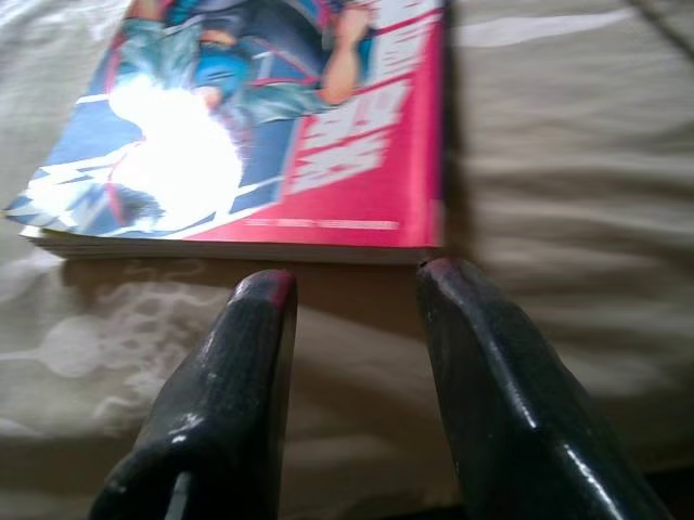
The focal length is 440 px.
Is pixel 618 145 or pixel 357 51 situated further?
pixel 357 51

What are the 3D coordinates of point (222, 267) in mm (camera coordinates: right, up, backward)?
(-42, -4, -150)

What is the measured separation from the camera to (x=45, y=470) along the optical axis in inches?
5.74

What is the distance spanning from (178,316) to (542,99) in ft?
0.490

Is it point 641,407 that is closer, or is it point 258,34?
point 641,407

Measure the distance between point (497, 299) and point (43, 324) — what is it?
0.158 meters

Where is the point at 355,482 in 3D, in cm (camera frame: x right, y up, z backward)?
(0.4, -7.4, -13.9)

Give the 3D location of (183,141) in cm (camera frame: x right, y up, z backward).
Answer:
(-6.1, 4.4, -16.4)

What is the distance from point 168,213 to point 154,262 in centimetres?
1.9

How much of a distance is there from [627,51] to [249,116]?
5.53 inches

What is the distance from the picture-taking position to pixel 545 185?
141 millimetres

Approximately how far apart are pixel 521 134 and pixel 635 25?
0.205ft

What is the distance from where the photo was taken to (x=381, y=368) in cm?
13.6

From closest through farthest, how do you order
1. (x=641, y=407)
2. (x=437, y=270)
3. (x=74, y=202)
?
(x=437, y=270), (x=641, y=407), (x=74, y=202)

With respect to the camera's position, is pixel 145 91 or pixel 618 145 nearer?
pixel 618 145

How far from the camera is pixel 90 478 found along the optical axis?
146mm

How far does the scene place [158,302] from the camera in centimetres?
14.9

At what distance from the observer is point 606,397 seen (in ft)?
0.420

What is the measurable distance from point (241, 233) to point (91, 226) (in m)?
0.055

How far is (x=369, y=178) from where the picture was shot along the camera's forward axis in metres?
0.142

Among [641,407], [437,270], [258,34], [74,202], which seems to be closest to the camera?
[437,270]

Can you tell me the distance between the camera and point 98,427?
0.142 meters

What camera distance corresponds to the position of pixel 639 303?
132 millimetres
